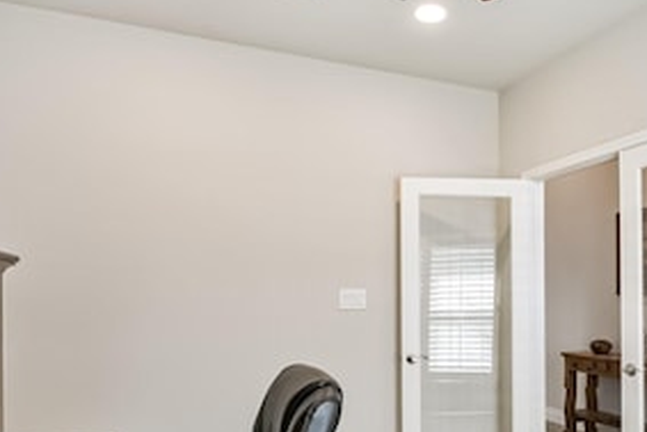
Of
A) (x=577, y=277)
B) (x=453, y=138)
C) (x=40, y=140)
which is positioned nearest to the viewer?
(x=40, y=140)

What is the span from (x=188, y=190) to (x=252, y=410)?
50.8 inches

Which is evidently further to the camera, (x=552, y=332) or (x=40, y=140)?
(x=552, y=332)

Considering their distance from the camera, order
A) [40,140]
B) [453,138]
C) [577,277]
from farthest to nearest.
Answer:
[577,277], [453,138], [40,140]

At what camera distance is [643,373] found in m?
2.58

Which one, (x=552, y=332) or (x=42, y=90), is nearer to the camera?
(x=42, y=90)

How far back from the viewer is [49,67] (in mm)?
3430

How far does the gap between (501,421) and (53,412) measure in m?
2.53

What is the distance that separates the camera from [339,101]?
12.5 ft

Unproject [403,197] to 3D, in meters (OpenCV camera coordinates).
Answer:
(0.53, -0.10, 3.65)

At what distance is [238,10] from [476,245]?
6.24 ft

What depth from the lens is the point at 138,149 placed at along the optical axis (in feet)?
11.4

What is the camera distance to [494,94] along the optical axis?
13.6 feet

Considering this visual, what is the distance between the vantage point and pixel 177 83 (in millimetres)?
3584

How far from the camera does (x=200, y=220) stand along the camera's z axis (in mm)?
3505

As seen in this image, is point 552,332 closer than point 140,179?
No

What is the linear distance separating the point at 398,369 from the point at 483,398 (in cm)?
59

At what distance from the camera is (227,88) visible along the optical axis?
3.65 m

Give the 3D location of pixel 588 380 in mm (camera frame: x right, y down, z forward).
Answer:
(2367, 1460, 4702)

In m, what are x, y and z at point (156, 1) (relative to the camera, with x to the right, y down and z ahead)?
(-0.76, -1.02, 3.24)

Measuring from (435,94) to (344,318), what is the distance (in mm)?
1637

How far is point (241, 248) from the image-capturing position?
11.6 ft

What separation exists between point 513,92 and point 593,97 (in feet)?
2.91
